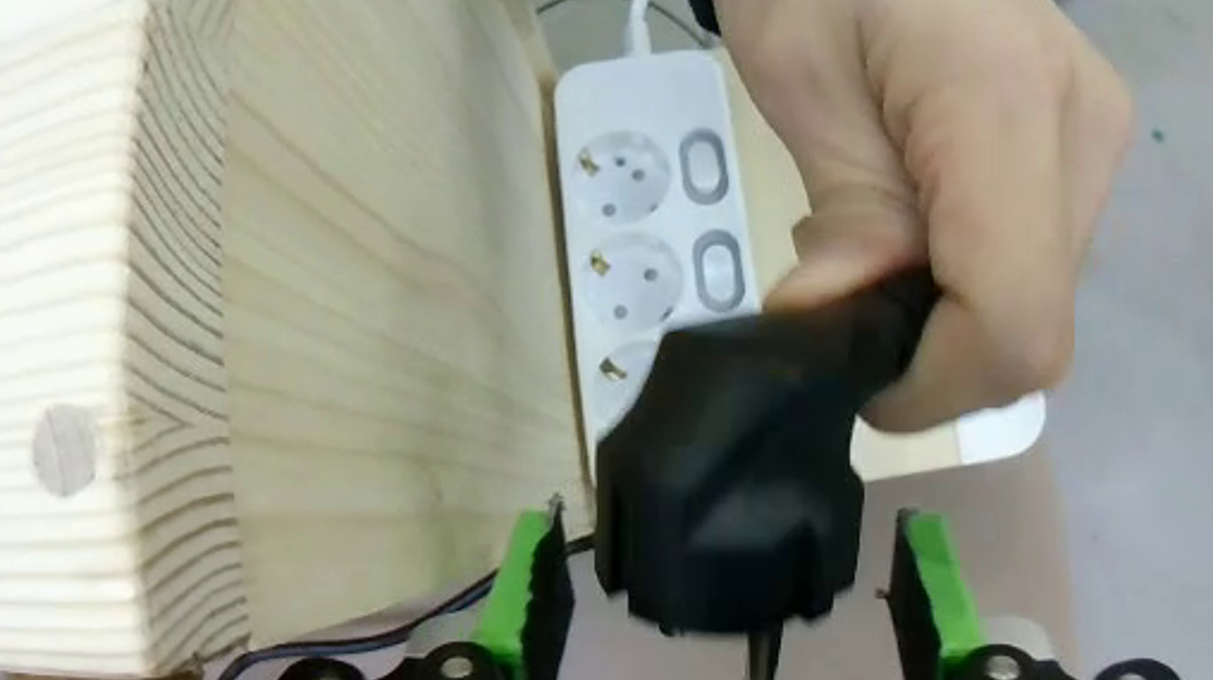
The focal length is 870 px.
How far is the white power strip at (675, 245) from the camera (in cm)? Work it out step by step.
Real span: about 6.9 cm
Edge pixels: (566, 257), (748, 238)
Span in pixels = sqrt((748 - 566)^2 + (257 - 238)^2) = 183 px
Distance = focal length * real span / span in pixels = 870 * 6.9 / 183 = 32.8 cm
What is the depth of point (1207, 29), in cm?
142.0
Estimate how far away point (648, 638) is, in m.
0.378
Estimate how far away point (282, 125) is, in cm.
9.8
